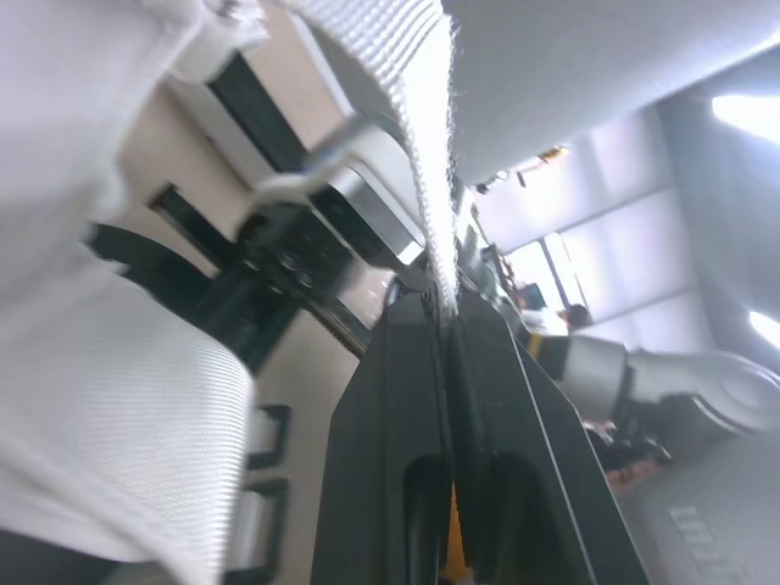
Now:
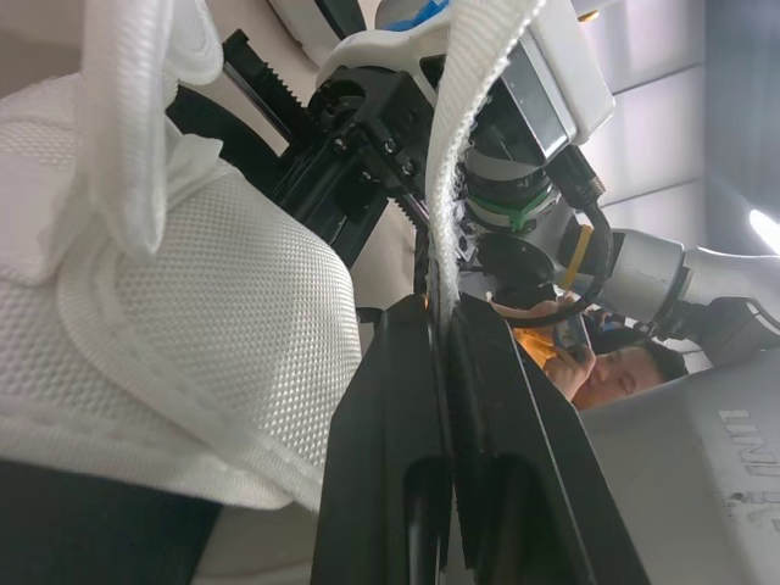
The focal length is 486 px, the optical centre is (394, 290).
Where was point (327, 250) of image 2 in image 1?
[224, 359]
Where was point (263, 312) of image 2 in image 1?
[140, 407]
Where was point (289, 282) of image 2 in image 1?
[174, 384]
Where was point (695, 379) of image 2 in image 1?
[653, 479]
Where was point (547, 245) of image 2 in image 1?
hidden
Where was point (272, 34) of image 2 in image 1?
[234, 191]
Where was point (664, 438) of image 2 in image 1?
hidden
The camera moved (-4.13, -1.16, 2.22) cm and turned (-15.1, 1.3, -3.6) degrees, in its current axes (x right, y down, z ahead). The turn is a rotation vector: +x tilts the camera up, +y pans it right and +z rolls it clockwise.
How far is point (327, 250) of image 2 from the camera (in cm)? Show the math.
In image 1: (224, 359)
Lens distortion: small
With the camera's turn undone = (224, 359) rotated by (15.1, -1.3, 3.6) degrees = (211, 219)
Parallax in x = 211 - 327 = -116 px
Pixels from centre = 211 - 394 = -183 px
Depth = (focal length * move right - pixels from centre * move ahead) / parallax = (486 * (-4.13) - (-183) * 2.22) / (-116) = (-2007.18 - (-406.26)) / (-116) = -1600.92 / (-116) = 13.8 cm
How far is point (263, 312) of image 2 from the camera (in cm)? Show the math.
In image 1: (140, 407)
Lens distortion: small
With the camera's turn undone = (140, 407) rotated by (15.1, -1.3, 3.6) degrees = (129, 261)
Parallax in x = 129 - 263 = -134 px
Pixels from centre = 129 - 394 = -265 px
Depth = (focal length * move right - pixels from centre * move ahead) / parallax = (486 * (-4.13) - (-265) * 2.22) / (-134) = (-2007.18 - (-588.3)) / (-134) = -1418.88 / (-134) = 10.6 cm
